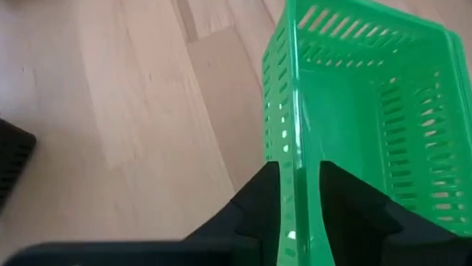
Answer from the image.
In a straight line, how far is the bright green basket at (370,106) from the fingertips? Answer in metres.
0.102 metres
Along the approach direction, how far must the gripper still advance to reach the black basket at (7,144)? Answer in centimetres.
11.5 centimetres
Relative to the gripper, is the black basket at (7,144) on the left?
yes
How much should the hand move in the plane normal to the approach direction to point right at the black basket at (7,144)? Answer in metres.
0.219 metres left / 0.038 metres down
